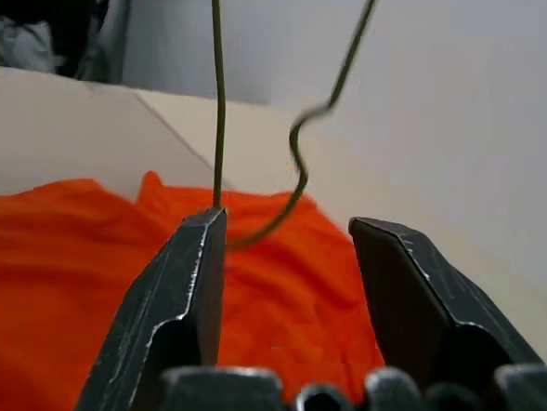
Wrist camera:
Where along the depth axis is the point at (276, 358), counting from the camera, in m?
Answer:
roughly 0.247m
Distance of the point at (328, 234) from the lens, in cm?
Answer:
roughly 38.7cm
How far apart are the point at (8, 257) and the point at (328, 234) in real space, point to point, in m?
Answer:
roughly 0.277m
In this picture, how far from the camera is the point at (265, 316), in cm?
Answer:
roughly 26.7cm
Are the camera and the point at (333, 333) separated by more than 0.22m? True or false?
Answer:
true
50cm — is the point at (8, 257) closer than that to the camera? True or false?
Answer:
true
